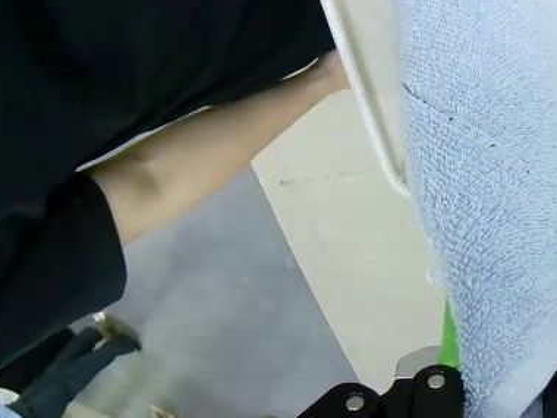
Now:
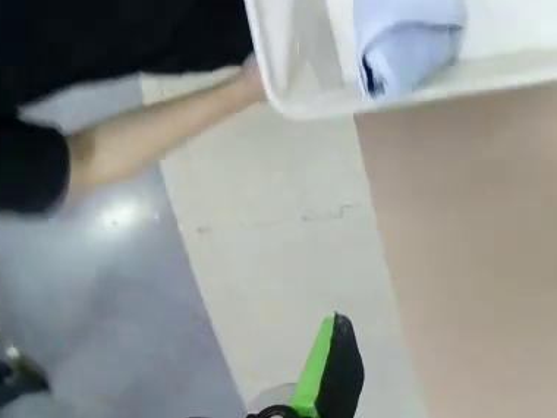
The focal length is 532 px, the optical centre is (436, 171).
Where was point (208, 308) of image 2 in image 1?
[299, 260]
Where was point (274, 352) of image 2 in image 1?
[371, 298]
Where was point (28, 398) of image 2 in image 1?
[120, 358]
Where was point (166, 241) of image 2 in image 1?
[248, 197]
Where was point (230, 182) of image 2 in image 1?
[312, 132]
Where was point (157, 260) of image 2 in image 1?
[239, 215]
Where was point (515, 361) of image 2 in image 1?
out of view
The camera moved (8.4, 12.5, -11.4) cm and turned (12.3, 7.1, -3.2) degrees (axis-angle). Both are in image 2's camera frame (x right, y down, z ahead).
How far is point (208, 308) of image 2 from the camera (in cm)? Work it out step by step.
In image 1: (299, 260)
Lens distortion: too large to triangulate
Depth by eye: about 145.7 cm
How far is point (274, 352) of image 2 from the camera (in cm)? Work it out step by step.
In image 1: (371, 298)
Lens distortion: too large to triangulate
Depth by eye: about 148.9 cm
